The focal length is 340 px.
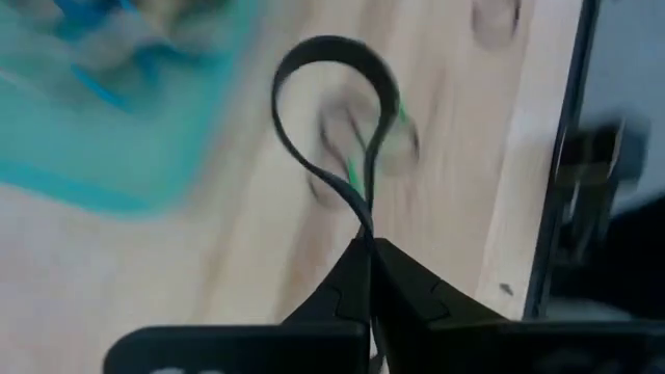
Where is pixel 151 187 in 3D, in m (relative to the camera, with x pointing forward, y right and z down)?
(0.207, -0.114, -0.002)

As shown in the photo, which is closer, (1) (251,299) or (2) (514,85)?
(1) (251,299)

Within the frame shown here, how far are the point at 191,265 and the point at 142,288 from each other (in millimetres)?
31

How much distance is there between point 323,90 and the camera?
0.234 m

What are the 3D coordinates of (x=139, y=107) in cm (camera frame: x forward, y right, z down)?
(20.9, -12.2, -5.2)

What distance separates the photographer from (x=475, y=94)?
259 millimetres

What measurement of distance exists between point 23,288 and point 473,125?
31.0 centimetres

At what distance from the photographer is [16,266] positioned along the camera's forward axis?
190 millimetres

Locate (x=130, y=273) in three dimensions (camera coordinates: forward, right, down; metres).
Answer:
(0.202, -0.124, 0.050)

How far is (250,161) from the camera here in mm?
221

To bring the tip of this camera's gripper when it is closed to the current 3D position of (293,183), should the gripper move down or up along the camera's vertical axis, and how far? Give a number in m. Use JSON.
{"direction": "up", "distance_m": 0.024}

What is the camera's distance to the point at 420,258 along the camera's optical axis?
240 mm

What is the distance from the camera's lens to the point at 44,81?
199 mm

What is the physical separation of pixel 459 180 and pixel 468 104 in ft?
0.195

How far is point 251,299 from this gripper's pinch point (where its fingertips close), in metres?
0.133

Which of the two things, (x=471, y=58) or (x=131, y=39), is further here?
(x=471, y=58)

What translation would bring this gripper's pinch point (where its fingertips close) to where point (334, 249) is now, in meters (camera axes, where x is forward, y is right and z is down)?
(0.118, -0.011, 0.021)

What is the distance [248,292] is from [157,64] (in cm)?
15.6

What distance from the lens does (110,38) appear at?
0.682 feet

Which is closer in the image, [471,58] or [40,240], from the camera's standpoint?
[40,240]

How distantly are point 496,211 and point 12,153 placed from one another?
317mm

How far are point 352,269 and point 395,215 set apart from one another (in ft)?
0.532

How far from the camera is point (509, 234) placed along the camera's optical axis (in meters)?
0.256

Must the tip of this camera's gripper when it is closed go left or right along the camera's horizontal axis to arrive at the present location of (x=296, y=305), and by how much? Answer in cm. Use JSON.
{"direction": "left", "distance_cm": 3.6}

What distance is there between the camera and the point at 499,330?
3.6 centimetres
